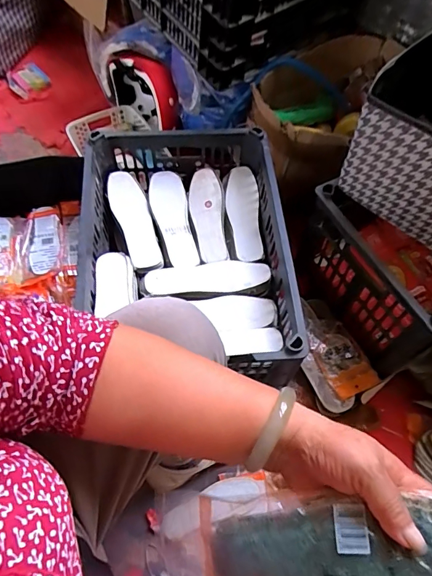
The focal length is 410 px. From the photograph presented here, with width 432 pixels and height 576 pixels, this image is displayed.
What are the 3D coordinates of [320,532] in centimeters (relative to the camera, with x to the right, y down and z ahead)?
(7.5, 17.6, 27.5)

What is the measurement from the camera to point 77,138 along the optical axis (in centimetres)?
117.3

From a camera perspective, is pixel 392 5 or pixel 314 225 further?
pixel 392 5

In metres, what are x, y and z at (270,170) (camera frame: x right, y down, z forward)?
(0.101, -0.211, 0.793)

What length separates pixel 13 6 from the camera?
4.559ft

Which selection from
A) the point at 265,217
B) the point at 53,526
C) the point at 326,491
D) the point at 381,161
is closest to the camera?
the point at 53,526

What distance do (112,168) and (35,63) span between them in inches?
32.29

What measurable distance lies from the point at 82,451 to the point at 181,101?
87.9 cm

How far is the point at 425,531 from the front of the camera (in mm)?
257

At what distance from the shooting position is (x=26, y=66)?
4.667ft

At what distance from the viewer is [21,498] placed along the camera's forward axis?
0.809 feet

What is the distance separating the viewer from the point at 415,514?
0.870 ft

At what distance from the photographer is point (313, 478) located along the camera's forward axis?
0.952 feet

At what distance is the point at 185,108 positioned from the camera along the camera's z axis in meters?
1.034

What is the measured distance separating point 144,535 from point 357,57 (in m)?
1.138

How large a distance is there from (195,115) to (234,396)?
862mm

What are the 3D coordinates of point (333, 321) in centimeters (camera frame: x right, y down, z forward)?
(25.3, 7.8, 88.4)

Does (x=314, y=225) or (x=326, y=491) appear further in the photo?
(x=314, y=225)

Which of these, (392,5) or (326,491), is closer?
(326,491)

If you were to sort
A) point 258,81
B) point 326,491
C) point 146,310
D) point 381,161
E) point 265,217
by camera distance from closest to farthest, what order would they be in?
point 326,491
point 146,310
point 381,161
point 265,217
point 258,81

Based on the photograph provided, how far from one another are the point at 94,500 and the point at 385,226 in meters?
0.825

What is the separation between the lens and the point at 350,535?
26.6 cm

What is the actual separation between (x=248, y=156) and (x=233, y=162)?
0.038 metres
